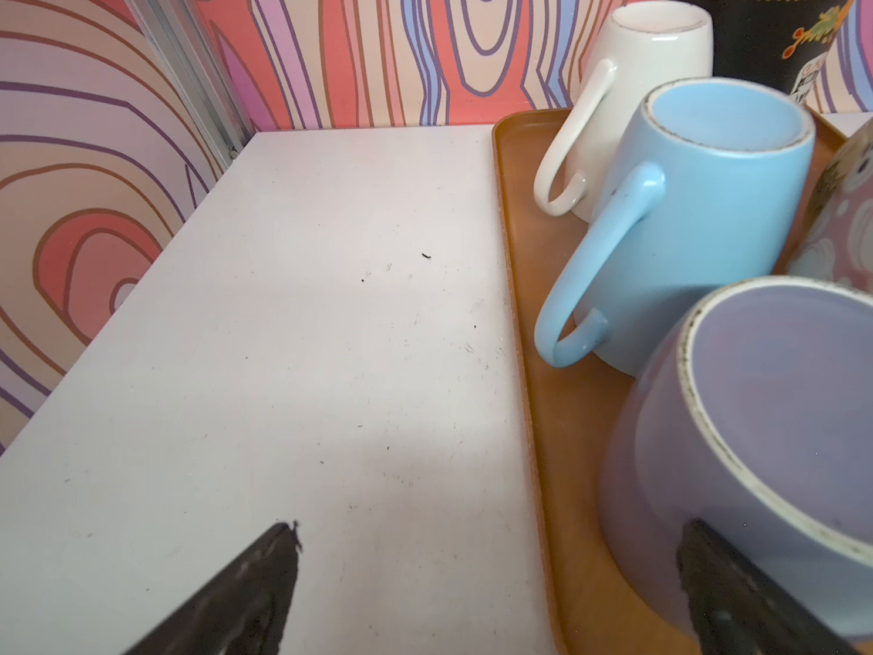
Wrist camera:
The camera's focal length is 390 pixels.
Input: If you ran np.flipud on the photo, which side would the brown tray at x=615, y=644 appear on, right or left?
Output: Right.
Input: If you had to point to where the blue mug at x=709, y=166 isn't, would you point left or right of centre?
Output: Left.
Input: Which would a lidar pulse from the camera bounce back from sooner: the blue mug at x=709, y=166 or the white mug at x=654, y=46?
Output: The blue mug.
